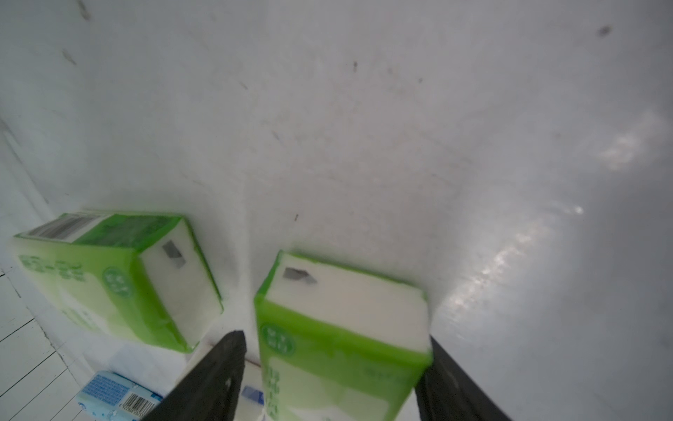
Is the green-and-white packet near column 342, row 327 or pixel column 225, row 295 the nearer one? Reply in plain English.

Measured from the camera, the closer of the green-and-white packet near column 342, row 327 and pixel column 225, row 295 is the green-and-white packet near column 342, row 327.

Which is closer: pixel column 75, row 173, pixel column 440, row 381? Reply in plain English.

In the depth comparison of pixel column 75, row 173 and pixel column 440, row 381, the closer one is pixel column 440, row 381.

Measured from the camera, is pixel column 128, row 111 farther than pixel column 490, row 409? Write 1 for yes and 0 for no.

1

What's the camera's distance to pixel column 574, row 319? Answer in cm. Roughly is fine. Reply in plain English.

Measured from the camera, pixel column 574, row 319 is 7 centimetres away.

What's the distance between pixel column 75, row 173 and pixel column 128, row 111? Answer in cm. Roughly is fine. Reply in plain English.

Taking depth into account, pixel column 75, row 173 and pixel column 128, row 111 are 5 centimetres apart.

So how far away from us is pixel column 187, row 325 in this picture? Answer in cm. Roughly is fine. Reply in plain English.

Relative to the camera, pixel column 187, row 325 sits at a depth of 10 centimetres.

